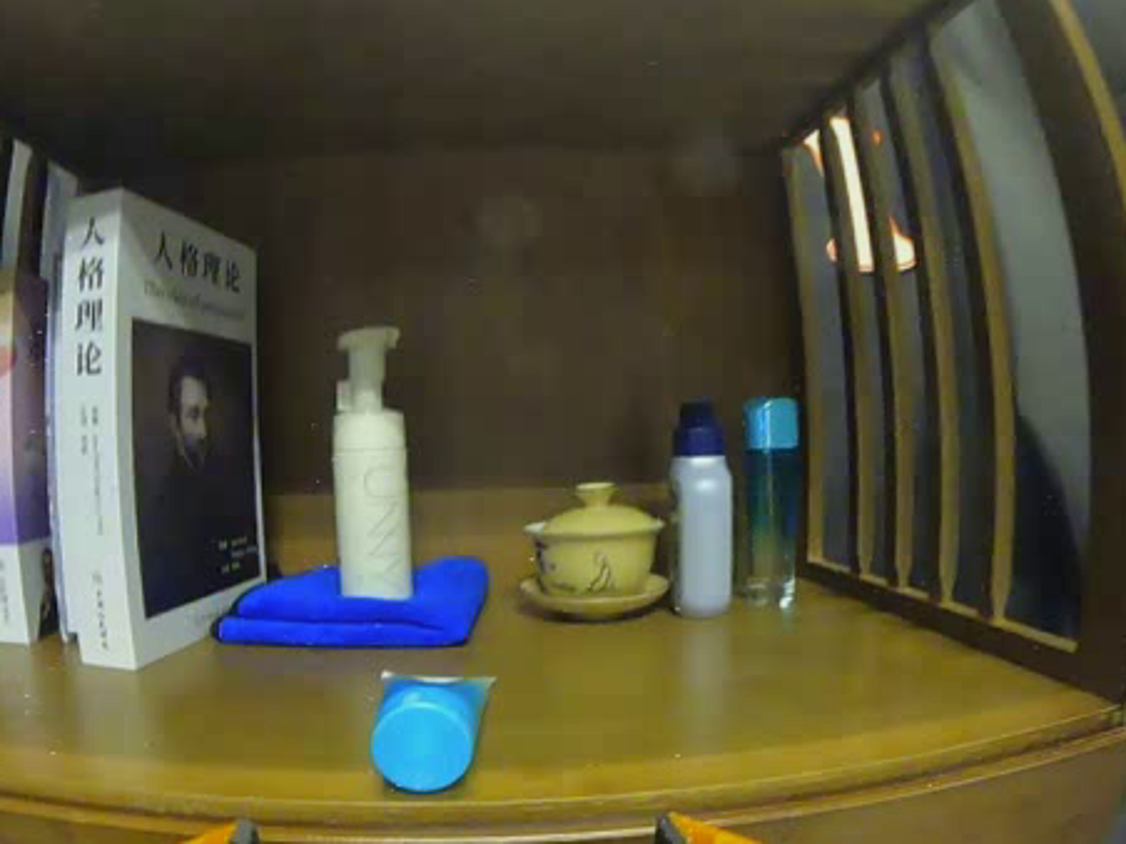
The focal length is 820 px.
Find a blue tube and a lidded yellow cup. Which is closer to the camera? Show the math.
Blue tube: at (427, 728), depth ≈ 23.4 cm
Lidded yellow cup: at (596, 551), depth ≈ 44.7 cm
Compare the depths: 23.4 < 44.7
Answer: blue tube
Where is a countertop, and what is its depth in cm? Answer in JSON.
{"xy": [723, 705], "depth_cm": 30.1}
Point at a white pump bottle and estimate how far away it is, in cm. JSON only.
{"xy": [374, 469], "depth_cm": 47.1}
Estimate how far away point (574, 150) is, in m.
0.563
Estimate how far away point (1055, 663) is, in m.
0.265
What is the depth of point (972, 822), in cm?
21.3
